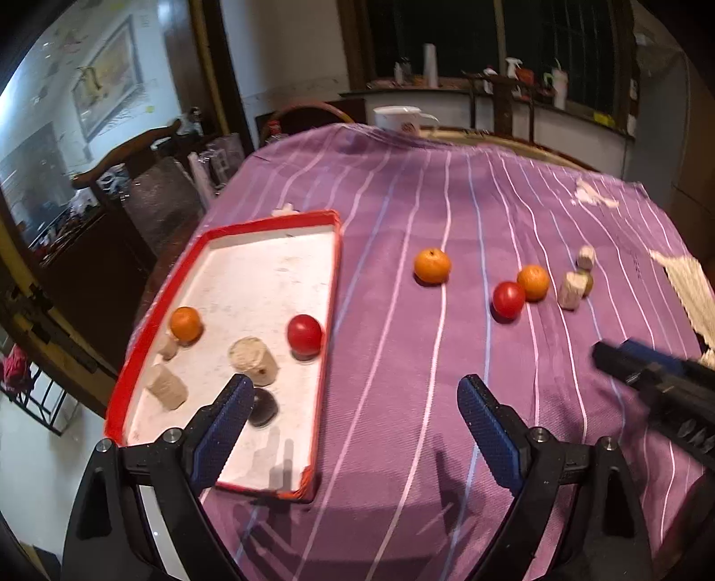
Question: With +z pointing forward from the camera, does the mug at <398, 118> have the lesser z coordinate compared with the red fruit at <304, 334>?
Answer: no

Question: Switching sharp focus from the red fruit at <304, 334> to the mug at <398, 118>, should the focus distance move farther or nearer?
Answer: farther

Question: If the red-rimmed white tray at <246, 277> is the target, which direction of camera turn would worsen the aim, left or right?
Answer: right

Question: If the robot finishes with the orange at <433, 265> and moves on to the red fruit at <304, 334>, is its sideways motion in the image to the left or right?
Answer: left

Question: Placing a thin print of this photo face down on a lightbox and looking down through the paper, which side would the red-rimmed white tray at <246, 277> appear on: left or right?
Answer: right

Question: Suppose the red fruit at <304, 334> is pushed on its right side, camera view. Does it slide toward the orange at <433, 265>?
Answer: no

